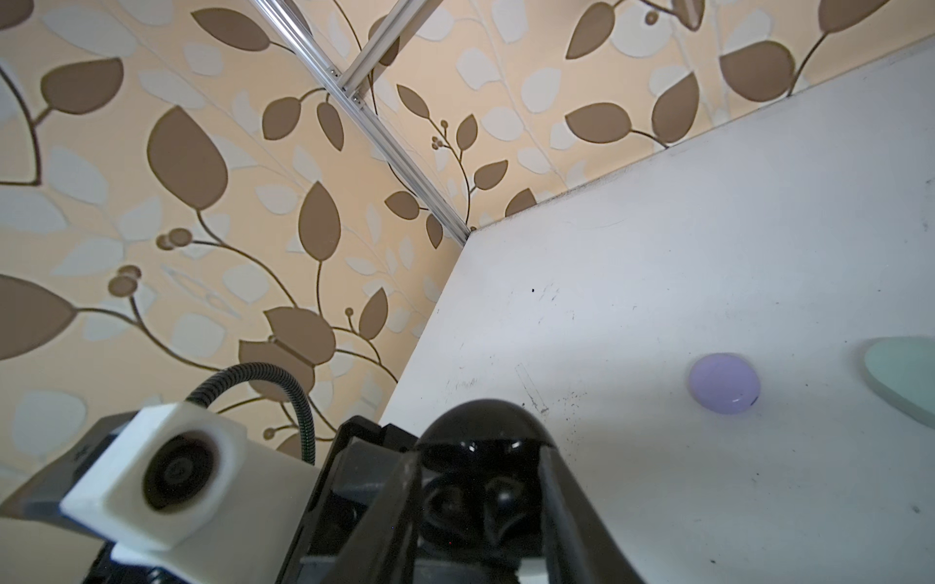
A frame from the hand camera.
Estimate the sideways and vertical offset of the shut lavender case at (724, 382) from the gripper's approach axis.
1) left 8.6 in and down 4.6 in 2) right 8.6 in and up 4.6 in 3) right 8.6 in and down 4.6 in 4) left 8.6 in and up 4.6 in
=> 3) right 8.6 in and down 4.6 in
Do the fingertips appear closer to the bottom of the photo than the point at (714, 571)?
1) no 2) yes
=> 1) no
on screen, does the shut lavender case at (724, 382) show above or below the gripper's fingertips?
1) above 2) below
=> 1) above
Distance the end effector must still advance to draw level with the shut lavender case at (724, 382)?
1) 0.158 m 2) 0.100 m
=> 1) 0.158 m
